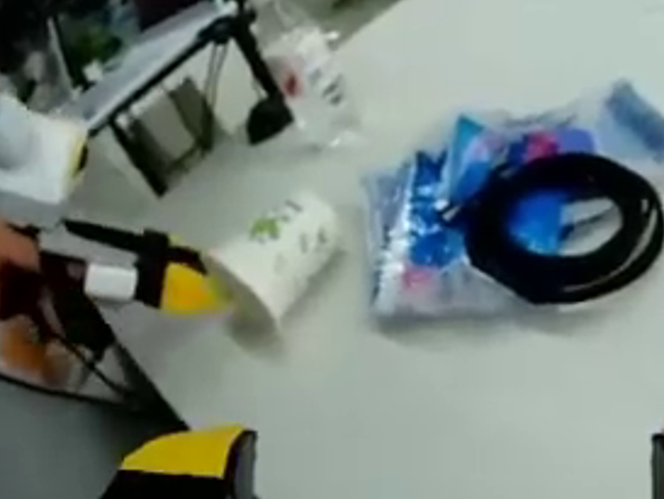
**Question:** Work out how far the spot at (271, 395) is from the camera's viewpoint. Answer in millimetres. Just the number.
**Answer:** 304

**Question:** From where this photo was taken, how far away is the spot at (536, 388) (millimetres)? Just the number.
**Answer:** 220

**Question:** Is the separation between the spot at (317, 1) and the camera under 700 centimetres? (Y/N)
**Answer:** Y

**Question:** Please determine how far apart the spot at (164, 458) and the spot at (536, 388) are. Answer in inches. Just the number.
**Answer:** 7.0

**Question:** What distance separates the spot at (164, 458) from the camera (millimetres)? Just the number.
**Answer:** 98

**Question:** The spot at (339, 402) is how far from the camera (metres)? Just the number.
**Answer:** 0.275

